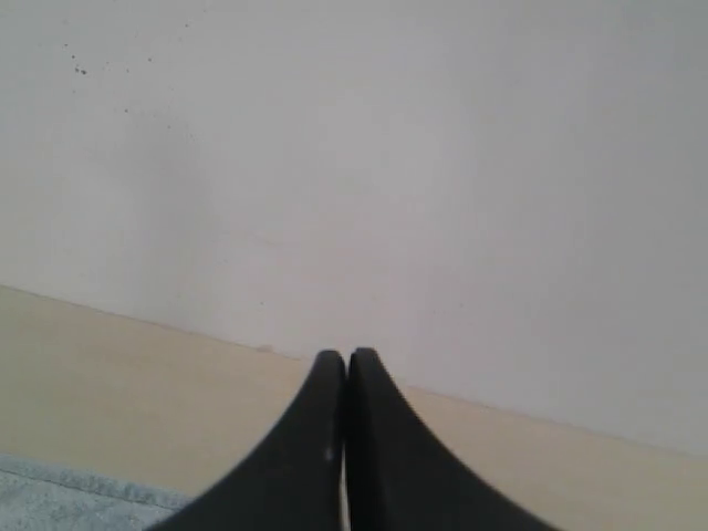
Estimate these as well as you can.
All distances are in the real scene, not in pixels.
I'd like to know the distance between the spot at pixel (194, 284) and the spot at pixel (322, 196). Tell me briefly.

223 millimetres

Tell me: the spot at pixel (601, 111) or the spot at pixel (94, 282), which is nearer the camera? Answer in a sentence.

The spot at pixel (601, 111) is nearer the lens.

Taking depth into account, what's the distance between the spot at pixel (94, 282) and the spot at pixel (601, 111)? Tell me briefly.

~686 millimetres

